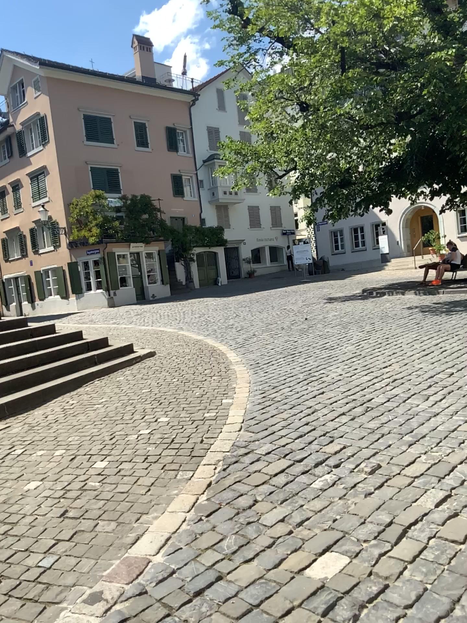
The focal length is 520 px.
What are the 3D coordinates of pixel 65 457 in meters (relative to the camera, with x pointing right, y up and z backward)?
(-1.29, -1.13, -3.96)

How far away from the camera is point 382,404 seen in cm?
418

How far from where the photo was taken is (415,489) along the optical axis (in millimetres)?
2811

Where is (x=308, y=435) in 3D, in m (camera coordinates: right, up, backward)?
(0.55, -0.92, -3.81)

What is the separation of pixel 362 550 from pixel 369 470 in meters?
0.86

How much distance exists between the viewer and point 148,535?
2.68 m

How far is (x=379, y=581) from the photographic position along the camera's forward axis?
209cm

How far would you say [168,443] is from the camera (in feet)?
13.2

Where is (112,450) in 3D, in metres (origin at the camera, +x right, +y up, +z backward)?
(-0.96, -1.10, -4.05)

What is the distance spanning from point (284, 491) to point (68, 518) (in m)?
1.25

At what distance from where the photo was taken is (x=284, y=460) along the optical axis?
3.46 meters

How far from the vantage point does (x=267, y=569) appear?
2.28 metres

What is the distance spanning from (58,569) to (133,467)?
1199mm

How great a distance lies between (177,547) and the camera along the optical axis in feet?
8.35

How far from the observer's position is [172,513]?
2.89 meters
